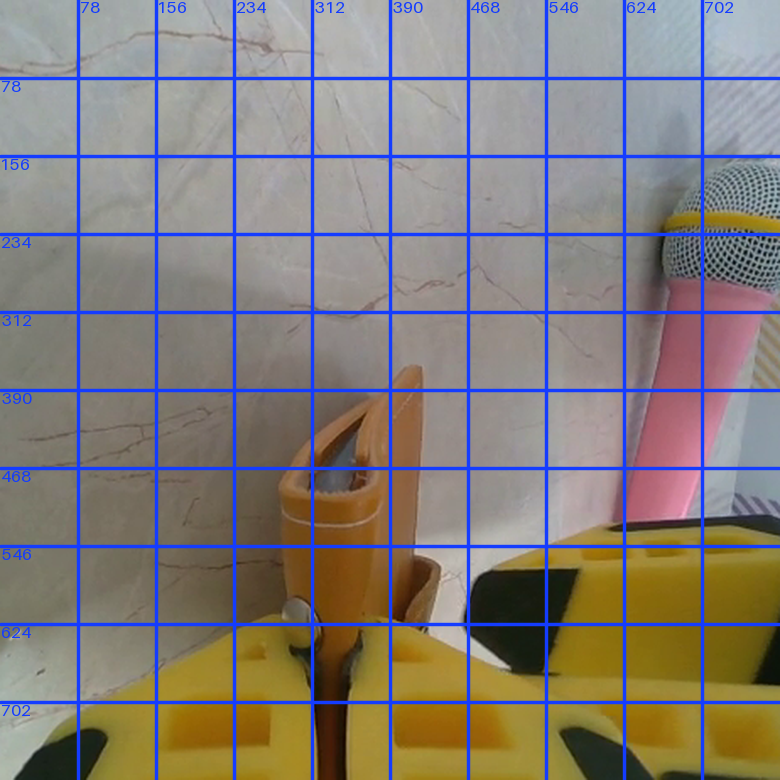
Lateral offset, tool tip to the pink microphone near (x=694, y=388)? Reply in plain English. 14.8 cm right, roughly.
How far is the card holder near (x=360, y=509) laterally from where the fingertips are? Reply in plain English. Roughly 0.3 cm right for the card holder near (x=360, y=509).
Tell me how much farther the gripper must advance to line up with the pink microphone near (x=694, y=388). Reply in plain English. 17.2 cm along the approach axis.
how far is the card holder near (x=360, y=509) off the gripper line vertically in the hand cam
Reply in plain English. Offset is 2.7 cm up.
